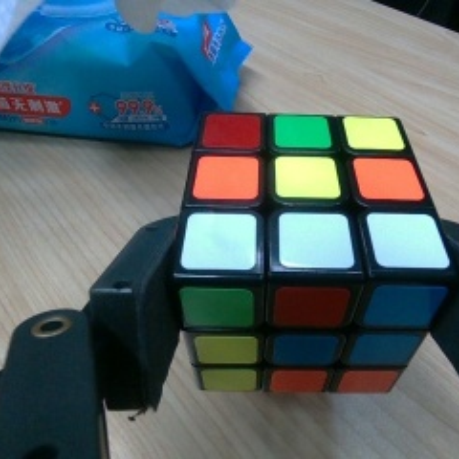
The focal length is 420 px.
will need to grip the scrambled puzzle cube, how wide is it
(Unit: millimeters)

Side to side, the width of the scrambled puzzle cube is about 49mm.

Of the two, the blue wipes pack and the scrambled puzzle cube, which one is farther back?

When the blue wipes pack and the scrambled puzzle cube are compared by camera distance, the farther is the blue wipes pack.

